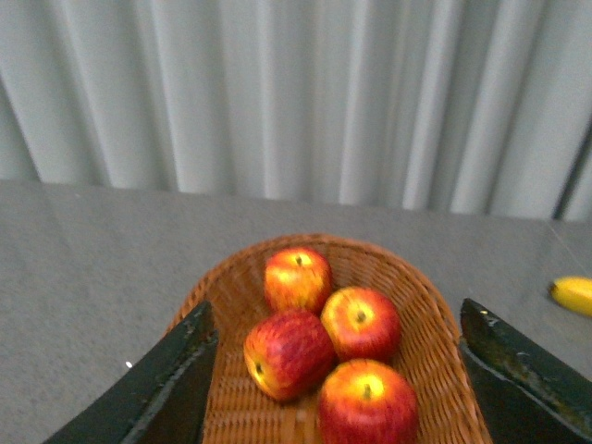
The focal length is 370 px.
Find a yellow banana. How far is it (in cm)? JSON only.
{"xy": [570, 290], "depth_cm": 40.7}
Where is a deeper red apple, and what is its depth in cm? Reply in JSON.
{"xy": [361, 321], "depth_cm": 30.5}
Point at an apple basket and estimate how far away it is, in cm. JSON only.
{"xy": [241, 415], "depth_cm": 29.7}
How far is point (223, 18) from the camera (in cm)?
56.1
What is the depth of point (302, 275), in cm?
34.8
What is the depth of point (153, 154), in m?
0.710
